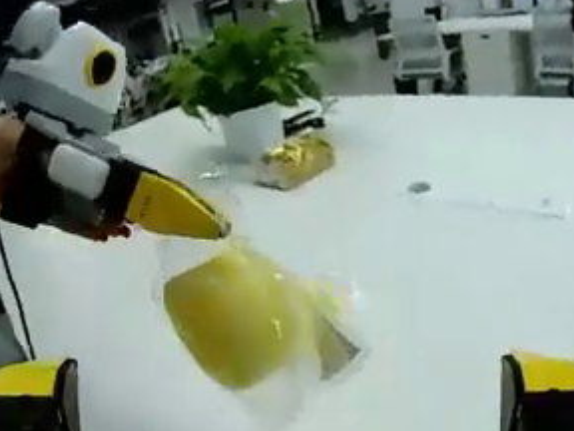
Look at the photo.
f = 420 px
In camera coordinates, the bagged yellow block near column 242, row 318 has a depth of 20 centimetres.
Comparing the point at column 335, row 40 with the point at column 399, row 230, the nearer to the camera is the point at column 399, row 230.
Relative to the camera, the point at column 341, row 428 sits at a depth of 32 centimetres.
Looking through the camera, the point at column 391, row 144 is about 89 centimetres away.
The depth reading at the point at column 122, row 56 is 26 centimetres.
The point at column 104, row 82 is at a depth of 25 centimetres.
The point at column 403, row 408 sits 32 centimetres from the camera.
